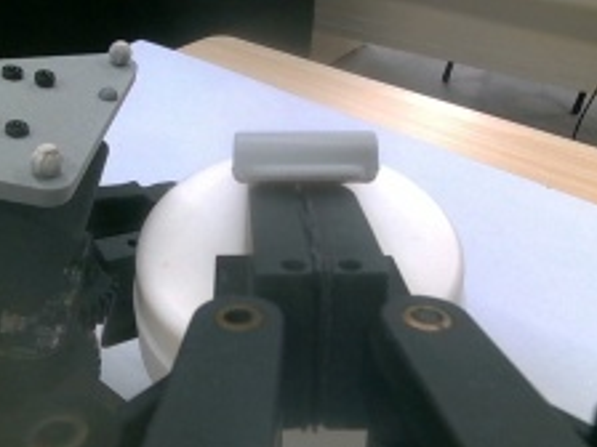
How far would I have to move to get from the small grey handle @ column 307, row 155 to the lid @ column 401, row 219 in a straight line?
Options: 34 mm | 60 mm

34 mm

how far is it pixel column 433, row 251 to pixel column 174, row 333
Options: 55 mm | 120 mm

55 mm

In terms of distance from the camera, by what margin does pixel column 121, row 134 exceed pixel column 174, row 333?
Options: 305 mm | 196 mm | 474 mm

305 mm

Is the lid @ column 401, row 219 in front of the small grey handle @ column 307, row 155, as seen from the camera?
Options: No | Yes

No

